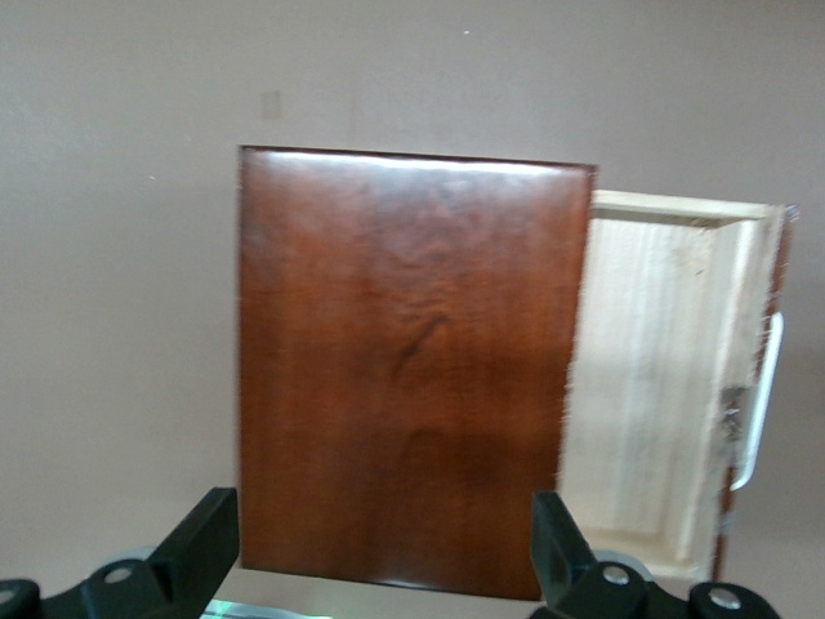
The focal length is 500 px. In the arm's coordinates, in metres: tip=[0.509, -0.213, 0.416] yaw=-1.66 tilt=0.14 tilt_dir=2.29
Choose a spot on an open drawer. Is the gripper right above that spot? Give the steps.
Open drawer: pixel (658, 400)
Going straight down, the gripper lands at: (430, 344)
Gap right in the image ≈ 0.202 m
Gap up in the image ≈ -0.074 m
Image right, in the arm's axes = (cos(yaw), sin(yaw)) = (cos(-1.66), sin(-1.66)) = (-0.089, -0.996)
Image up, in the arm's axes = (-sin(yaw), cos(yaw)) = (0.996, -0.089)
Move = gap right × image right + gap up × image up = 0.202 × (-0.089, -0.996) + (-0.074) × (0.996, -0.089) = (-0.092, -0.195) m
Goal = tip + move = (0.509, -0.213) + (-0.092, -0.195) = (0.417, -0.408) m
Length of the move = √((-0.092)² + (-0.195)²) = 0.216 m
Lined up (within 0.02 m)? 0.216 ≥ 0.02, so no
